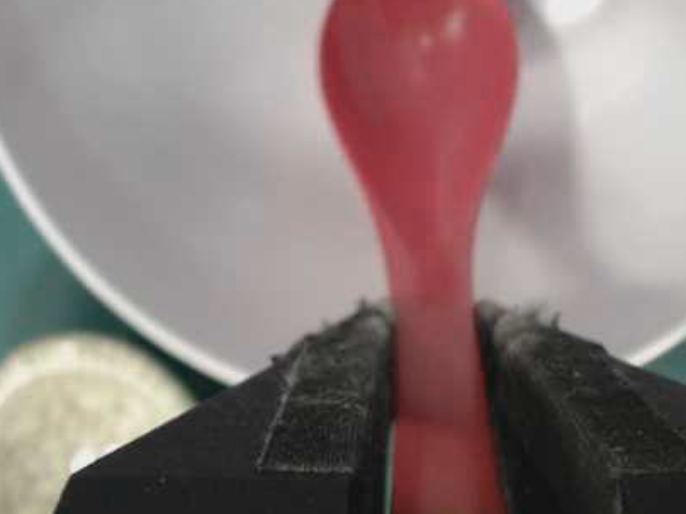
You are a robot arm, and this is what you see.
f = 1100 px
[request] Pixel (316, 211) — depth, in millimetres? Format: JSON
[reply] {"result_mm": 218}
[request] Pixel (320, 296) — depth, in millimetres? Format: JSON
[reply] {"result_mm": 206}
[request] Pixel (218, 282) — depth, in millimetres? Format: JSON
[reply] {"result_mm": 203}
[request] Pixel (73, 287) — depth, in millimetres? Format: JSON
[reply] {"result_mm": 269}
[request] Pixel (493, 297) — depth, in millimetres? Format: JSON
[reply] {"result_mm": 203}
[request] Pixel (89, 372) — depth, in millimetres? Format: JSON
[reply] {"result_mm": 246}
